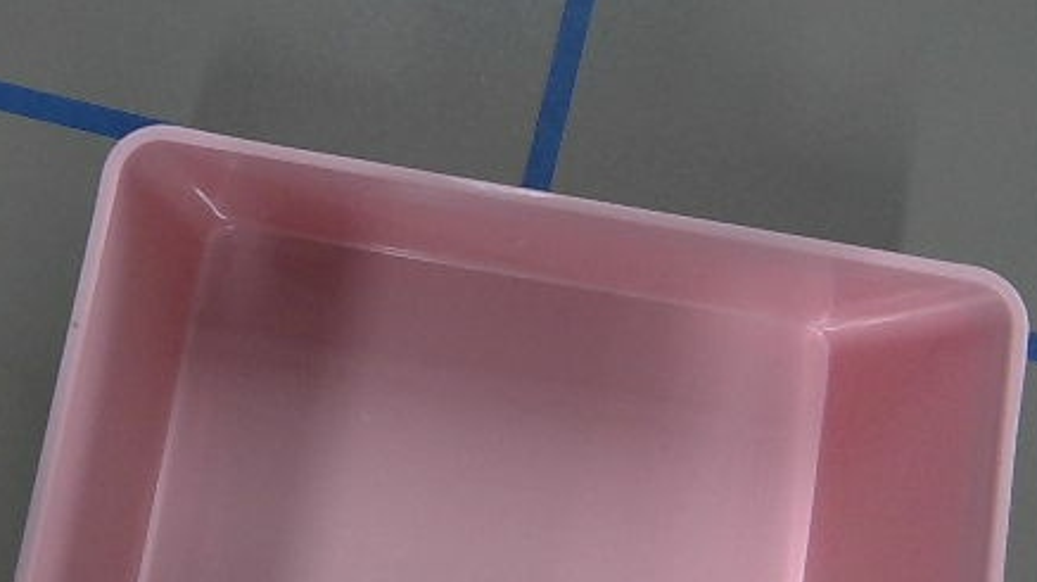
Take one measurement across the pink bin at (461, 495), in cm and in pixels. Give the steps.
True size ~ 24.4 cm
Edge pixels: (40, 465), (1000, 569)
Size in the image = sqrt((1000 - 40)**2 + (569 - 465)**2) = 966 px
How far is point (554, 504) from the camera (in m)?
0.37
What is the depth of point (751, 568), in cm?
37.4
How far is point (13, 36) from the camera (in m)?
0.39
